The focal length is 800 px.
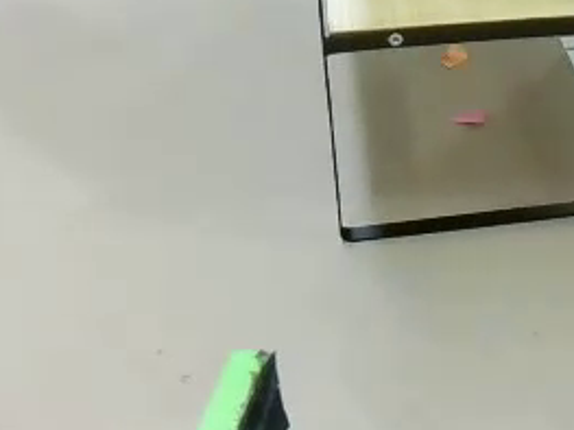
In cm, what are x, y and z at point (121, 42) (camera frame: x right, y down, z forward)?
(-16.8, -16.6, 76.8)

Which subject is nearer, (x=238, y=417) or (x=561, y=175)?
(x=238, y=417)

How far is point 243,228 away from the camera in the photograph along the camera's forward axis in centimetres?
55.6

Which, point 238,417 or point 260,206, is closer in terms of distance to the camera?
point 238,417

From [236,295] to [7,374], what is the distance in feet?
0.544

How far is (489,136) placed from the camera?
0.567 m

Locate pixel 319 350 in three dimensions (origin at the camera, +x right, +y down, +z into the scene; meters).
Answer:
(0.018, 0.081, 0.472)

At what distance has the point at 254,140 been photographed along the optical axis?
24.44 inches

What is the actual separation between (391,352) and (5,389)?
25.4cm

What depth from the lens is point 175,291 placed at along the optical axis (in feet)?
1.736

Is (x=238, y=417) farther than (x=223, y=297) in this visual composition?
No

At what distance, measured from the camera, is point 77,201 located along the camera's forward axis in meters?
0.614

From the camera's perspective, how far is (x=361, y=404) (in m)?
0.440

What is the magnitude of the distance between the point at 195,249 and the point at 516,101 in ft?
0.869

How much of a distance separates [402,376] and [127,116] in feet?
1.163

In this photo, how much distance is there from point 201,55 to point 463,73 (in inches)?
9.56

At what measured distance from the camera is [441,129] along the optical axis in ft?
1.911

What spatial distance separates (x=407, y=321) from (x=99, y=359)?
0.197m

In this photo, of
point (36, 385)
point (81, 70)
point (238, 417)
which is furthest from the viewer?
point (81, 70)

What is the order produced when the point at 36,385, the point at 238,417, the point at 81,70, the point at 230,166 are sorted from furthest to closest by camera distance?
the point at 81,70 → the point at 230,166 → the point at 36,385 → the point at 238,417

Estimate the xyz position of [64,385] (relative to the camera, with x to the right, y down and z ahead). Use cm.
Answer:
(-14.4, 11.0, 49.4)

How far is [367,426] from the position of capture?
43.0 centimetres

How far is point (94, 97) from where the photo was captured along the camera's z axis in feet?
2.331
